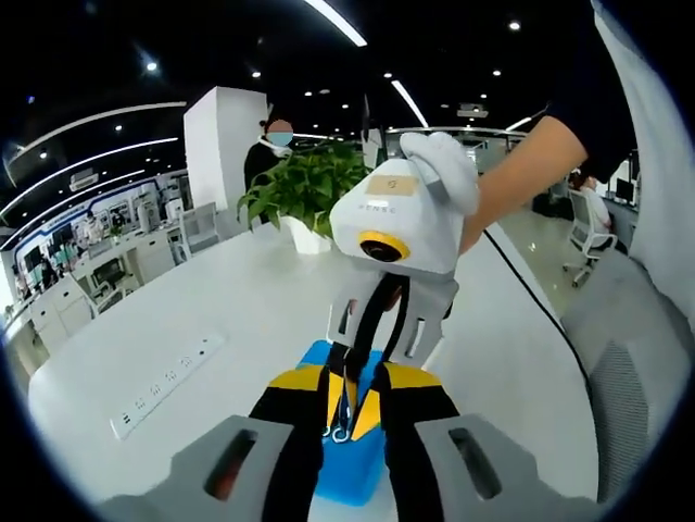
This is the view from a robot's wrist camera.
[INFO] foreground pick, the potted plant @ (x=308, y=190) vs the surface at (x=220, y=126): The potted plant @ (x=308, y=190).
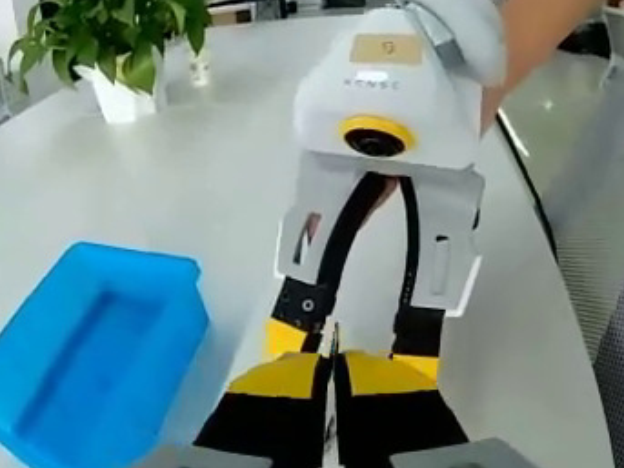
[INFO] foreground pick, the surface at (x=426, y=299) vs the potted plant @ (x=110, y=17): The surface at (x=426, y=299).
